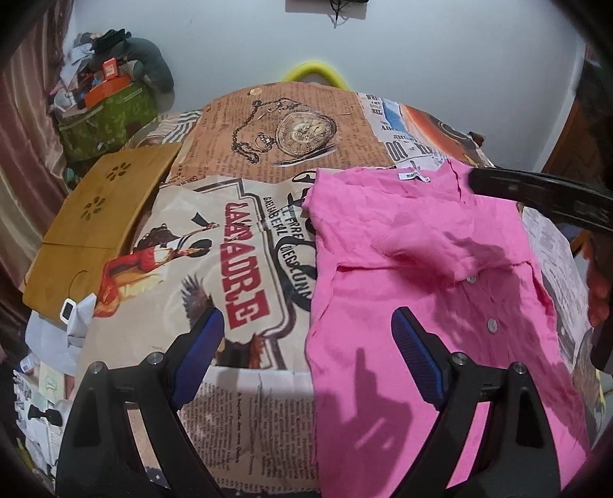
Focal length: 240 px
distance from camera to the spot at pixel [363, 310] in centimetres? Return JSON.

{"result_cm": 19.0}

Kindly provide the distance between the yellow tube near [313, 67] and the spot at pixel [245, 221]. In centimetres, please. Return JSON.

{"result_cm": 114.4}

how far the spot at pixel [479, 267] from the pink buttoned shirt near [421, 268]
In centimetres, please. Return JSON.

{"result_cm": 7.0}

depth from camera for the pink buttoned shirt near [421, 268]
In centimetres, please. Return JSON.

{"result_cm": 21.7}

What's the camera depth reading for the spot at pixel [384, 325] in centimetres? Return JSON.

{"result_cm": 18.0}

Is the spot at pixel [245, 221] more in the foreground than the yellow tube near [313, 67]? Return JSON.

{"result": true}

From this vantage point, how far off is the spot at pixel [421, 367] in centimetres? Return JSON.

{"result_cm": 7.4}

Find the depth of the spot at pixel [479, 267]. In centimetres, please. Return JSON.

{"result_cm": 20.1}

